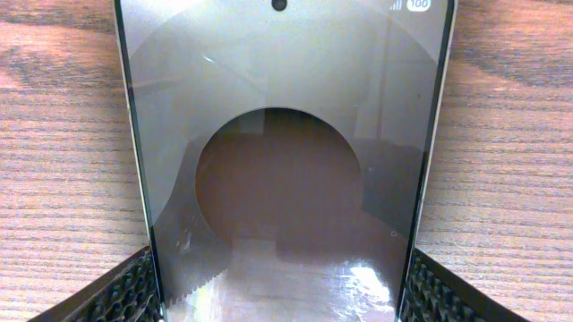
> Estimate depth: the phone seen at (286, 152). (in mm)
75 mm or so.
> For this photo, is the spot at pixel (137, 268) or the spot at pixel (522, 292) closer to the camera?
The spot at pixel (137, 268) sits closer.
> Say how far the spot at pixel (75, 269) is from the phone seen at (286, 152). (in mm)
Estimated: 88 mm.
